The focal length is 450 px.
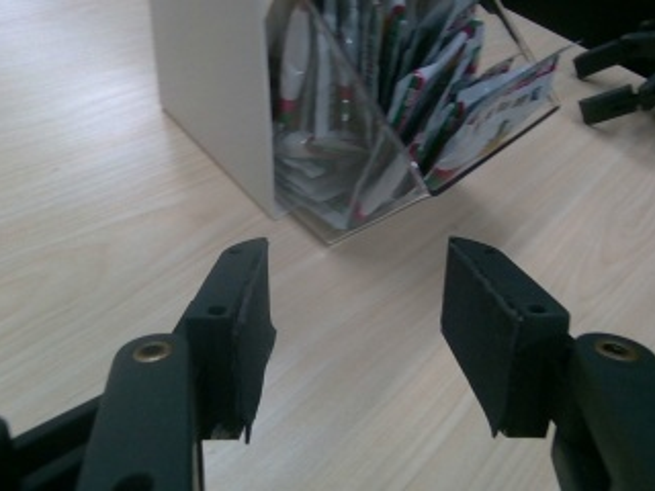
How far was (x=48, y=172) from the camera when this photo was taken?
24.2 cm

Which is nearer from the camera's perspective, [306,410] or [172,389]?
[172,389]

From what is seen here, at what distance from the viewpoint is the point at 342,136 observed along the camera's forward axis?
0.645 feet

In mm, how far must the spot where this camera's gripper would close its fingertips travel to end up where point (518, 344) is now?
49

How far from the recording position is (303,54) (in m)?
0.187

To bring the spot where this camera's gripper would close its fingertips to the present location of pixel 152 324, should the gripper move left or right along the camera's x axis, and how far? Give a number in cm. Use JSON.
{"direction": "left", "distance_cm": 8.5}

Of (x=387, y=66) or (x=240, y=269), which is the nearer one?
(x=240, y=269)

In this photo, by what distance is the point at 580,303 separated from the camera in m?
0.256

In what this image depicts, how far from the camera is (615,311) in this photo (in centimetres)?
25.7

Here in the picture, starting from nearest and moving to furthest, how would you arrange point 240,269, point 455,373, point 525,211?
1. point 240,269
2. point 455,373
3. point 525,211

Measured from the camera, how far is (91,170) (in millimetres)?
249

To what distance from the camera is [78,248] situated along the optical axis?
0.706 feet

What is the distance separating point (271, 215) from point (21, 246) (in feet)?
0.407

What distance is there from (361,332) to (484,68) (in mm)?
158

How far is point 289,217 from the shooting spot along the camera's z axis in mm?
255

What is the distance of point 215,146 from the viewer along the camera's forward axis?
0.262 metres

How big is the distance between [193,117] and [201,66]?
0.039 metres

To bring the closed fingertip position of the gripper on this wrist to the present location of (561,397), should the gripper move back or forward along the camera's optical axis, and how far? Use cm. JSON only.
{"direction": "back", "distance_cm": 4.2}

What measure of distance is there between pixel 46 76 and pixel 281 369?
0.855 ft

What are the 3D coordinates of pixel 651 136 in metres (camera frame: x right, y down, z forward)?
(0.295, -0.100, 0.409)

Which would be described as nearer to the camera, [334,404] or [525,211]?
[334,404]

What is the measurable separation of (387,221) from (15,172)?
21.2 cm

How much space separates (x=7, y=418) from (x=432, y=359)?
0.588 feet

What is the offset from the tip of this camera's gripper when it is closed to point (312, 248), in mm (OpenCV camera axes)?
(-15, -6, 131)

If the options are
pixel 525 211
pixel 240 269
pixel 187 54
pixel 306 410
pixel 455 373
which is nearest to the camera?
pixel 240 269

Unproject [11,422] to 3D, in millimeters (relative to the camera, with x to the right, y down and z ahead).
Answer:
(-118, 66, 162)

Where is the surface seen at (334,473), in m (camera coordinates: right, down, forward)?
(0.003, 0.089, 0.173)
